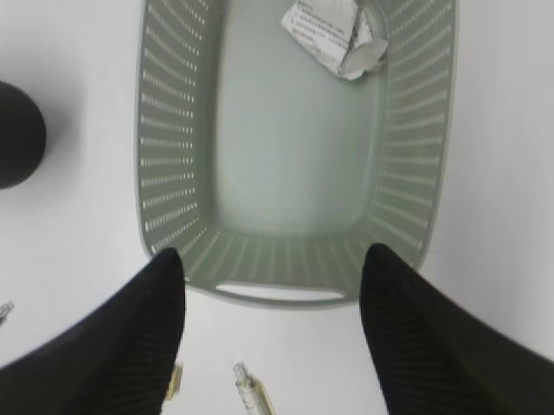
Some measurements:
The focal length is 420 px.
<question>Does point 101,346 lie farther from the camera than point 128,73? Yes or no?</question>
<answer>no</answer>
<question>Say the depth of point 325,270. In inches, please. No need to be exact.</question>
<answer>About 10 in.</answer>
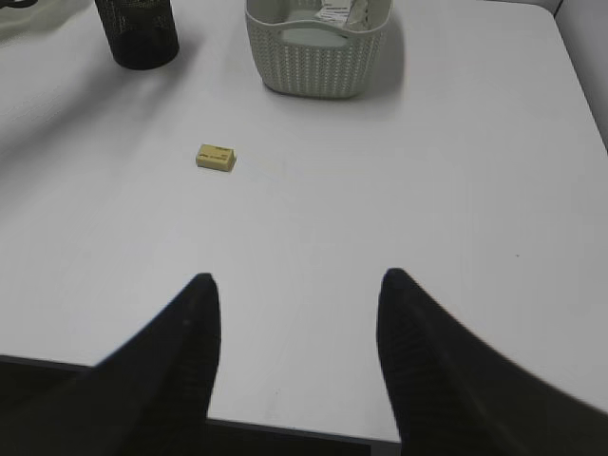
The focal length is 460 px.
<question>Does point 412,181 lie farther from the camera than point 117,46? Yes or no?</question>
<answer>no</answer>
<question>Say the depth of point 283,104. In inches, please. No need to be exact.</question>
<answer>About 20 in.</answer>
